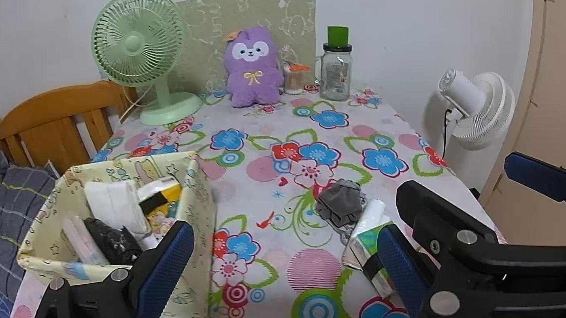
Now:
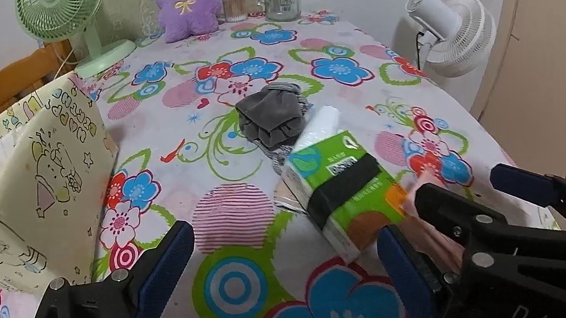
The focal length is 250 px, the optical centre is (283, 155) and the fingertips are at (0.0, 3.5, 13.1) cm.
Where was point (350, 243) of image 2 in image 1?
[387, 286]
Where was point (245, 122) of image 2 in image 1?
[323, 208]
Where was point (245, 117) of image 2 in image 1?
[324, 204]
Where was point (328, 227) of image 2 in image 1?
[376, 277]
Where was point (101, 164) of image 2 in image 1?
[211, 224]
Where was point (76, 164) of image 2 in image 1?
[203, 227]
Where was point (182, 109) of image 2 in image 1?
[266, 184]
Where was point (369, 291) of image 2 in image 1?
[394, 316]
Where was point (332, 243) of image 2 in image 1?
[376, 287]
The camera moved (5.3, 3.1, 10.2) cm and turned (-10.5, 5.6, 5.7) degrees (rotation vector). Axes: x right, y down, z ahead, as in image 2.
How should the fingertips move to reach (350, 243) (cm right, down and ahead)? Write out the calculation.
In image 1: (387, 286)
Lens distortion: too large to triangulate
Estimated depth ≈ 12.3 cm
Right of the camera ≈ 3.5 cm
Down from the camera ≈ 4.7 cm
Offset = (right, down, depth) - fingertips = (3.5, 4.7, 12.3) - (0.0, 3.5, 13.1) = (3.5, 1.2, -0.8) cm
If I closed now, would that point be between the fingertips? maybe
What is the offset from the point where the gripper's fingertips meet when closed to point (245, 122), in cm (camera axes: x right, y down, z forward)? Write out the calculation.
In image 1: (323, 208)
Lens distortion: small
Without the rotation = (323, 208) rotated by (10.5, -5.6, -5.7) degrees = (300, 158)
Disparity in x = 300 - 245 = 55 px
Pixels from centre = 300 - 283 = 17 px
Depth = (focal length * move right - pixels from centre * move ahead) / disparity = (250 * 5.3 - 17 * 10.2) / 55 = (1325 - 173.4) / 55 = 1151.6 / 55 = 20.9 cm
Right of the camera = (x - centre x) * depth / focal length = (245 - 283) * 20.9 / 250 = -3.2 cm
Down from the camera = (y - centre y) * depth / focal length = (122 - 155) * 20.9 / 250 = -2.8 cm
Offset = (right, down, depth) - fingertips = (-3.2, -2.8, 20.9) - (0.0, 3.5, 13.1) = (-3.2, -6.3, 7.8) cm
If I closed now, would that point be between the fingertips? no
